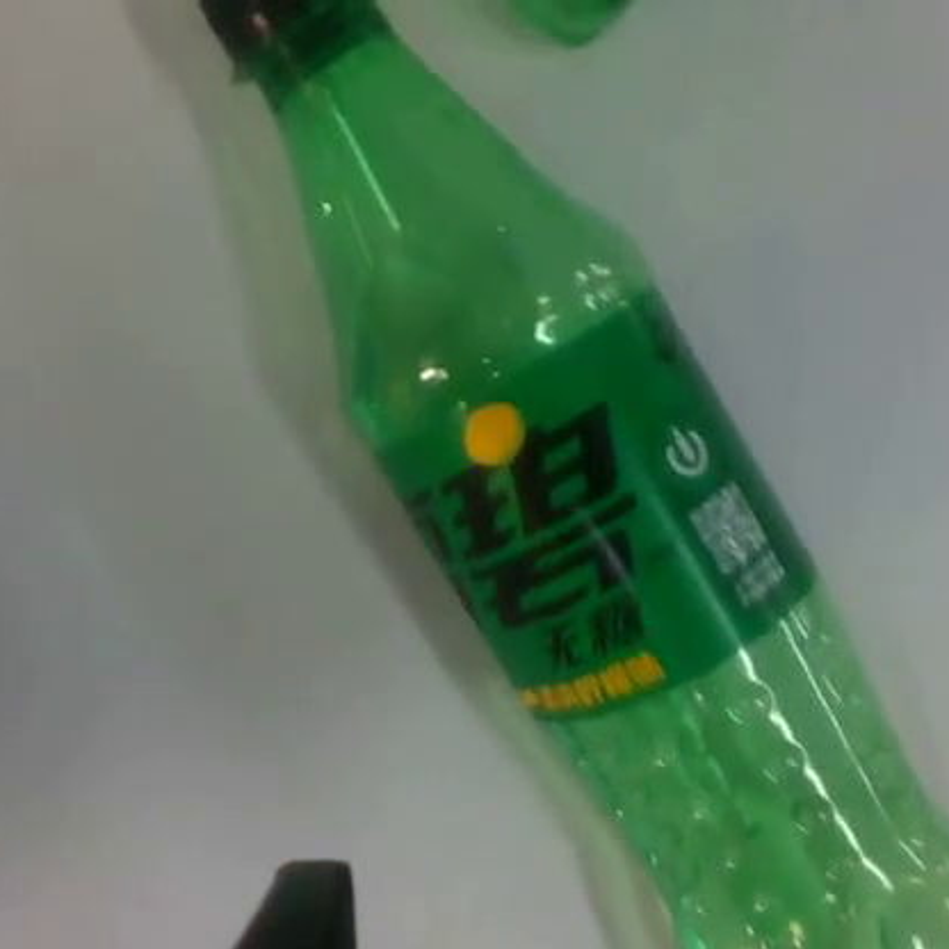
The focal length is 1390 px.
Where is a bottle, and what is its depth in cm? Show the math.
Pixel: (541, 420)
Edges: (465, 608), (745, 449)
Size in pixels = sqrt((745 - 465)^2 + (608 - 449)^2) = 322 px
True size: about 5.6 cm
Distance = focal length * true size / size in pixels = 1390 * 5.6 / 322 = 24.2 cm
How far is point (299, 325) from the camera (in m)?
0.277
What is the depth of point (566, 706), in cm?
25.0
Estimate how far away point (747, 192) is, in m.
0.308
